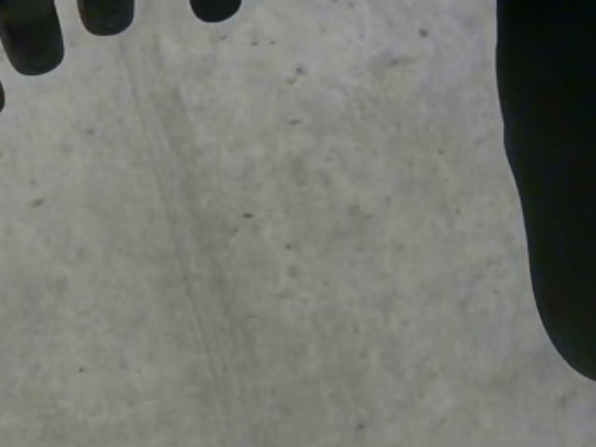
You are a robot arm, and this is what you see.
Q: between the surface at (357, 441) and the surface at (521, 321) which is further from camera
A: the surface at (521, 321)
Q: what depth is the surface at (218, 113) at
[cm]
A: 74.0 cm
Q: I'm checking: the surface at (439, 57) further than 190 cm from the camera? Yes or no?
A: no
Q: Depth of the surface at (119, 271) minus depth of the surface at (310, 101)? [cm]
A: -12.0 cm
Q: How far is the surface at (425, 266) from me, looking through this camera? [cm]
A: 80.7 cm
